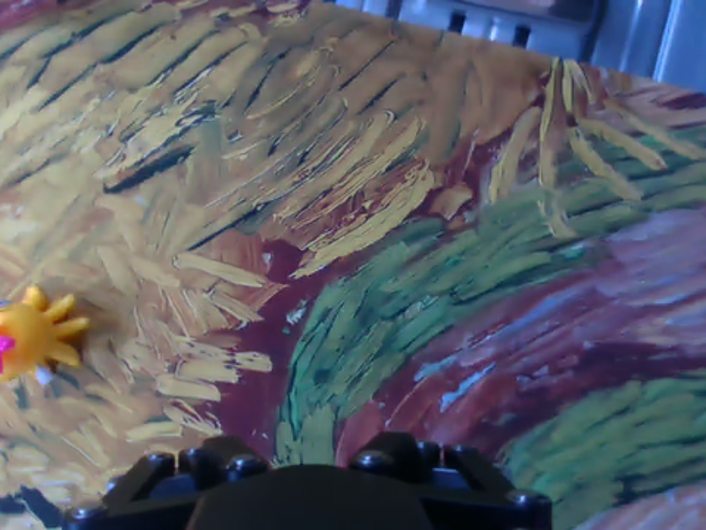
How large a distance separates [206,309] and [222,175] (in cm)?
8.4

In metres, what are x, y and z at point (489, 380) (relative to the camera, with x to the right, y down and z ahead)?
(0.081, 0.069, 0.404)

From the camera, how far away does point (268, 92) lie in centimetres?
40.9

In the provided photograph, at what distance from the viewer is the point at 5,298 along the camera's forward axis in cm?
41.3

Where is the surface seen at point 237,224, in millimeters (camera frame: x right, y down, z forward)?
(-72, -25, 409)

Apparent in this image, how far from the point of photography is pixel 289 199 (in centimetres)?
40.8

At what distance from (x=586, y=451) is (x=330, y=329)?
0.547 ft

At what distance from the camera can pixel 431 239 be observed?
0.406m

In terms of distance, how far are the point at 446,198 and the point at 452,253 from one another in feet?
0.112

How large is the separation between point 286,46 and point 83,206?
16.2 centimetres

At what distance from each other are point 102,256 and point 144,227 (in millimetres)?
33

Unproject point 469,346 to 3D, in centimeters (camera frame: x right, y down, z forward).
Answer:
(7.0, 4.9, 40.5)

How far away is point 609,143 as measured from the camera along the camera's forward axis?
0.404 metres

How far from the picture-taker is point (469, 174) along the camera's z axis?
0.406 meters

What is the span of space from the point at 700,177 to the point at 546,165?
8.9 cm

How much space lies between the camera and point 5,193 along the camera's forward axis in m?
0.413

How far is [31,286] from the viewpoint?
1.352ft

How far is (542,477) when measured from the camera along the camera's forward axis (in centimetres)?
40.3
